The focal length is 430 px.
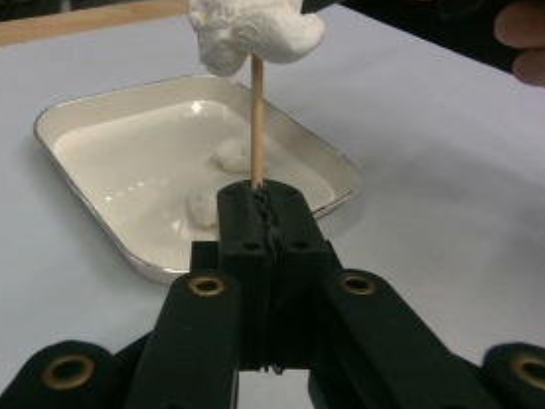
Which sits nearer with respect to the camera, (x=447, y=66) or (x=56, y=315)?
(x=56, y=315)

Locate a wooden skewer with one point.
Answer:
(255, 95)

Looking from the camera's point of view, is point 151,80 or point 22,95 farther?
point 151,80

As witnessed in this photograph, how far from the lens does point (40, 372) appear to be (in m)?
0.053

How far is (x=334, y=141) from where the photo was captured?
0.318 m

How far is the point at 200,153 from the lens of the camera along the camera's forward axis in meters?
0.269

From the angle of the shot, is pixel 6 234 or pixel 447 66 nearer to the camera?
pixel 6 234

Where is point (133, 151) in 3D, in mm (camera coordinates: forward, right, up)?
(256, -86, 33)

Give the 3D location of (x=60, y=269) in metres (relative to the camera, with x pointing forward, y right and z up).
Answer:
(0.184, -0.096, -0.030)

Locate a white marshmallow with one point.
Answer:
(253, 24)

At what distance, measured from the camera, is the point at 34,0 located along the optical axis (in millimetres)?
1800

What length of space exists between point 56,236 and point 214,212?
79 millimetres

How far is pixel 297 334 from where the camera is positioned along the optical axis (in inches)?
3.24

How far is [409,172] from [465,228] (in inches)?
2.10

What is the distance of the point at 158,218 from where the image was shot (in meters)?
0.219

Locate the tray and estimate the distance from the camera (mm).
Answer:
(93, 115), 262 mm

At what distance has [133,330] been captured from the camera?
17.1cm

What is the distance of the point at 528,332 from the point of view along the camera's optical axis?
22.5cm

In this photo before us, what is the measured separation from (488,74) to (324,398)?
0.500m

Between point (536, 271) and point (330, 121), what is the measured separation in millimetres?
165
